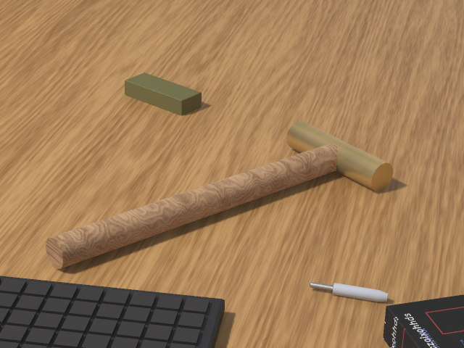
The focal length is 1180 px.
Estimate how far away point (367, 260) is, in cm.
91.5
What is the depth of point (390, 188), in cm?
102.8
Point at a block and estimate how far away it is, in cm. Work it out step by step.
Location: (163, 93)
Opposite edges: (124, 80), (200, 107)
Span in pixels = √((200 − 124)² + (107 − 80)²) = 81 px
Physical span ≈ 8.4 cm
Depth = focal length × physical span / span in pixels = 1180 × 8.4 / 81 = 122.4 cm
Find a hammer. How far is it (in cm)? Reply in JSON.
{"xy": [224, 195], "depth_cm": 96.4}
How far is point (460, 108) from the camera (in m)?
1.194
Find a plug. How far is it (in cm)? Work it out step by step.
Location: (353, 291)
Opposite edges: (309, 284), (387, 297)
Span in pixels = √((387 − 309)² + (297 − 284)²) = 79 px
Physical span ≈ 5.8 cm
Depth = focal length × physical span / span in pixels = 1180 × 5.8 / 79 = 86.6 cm
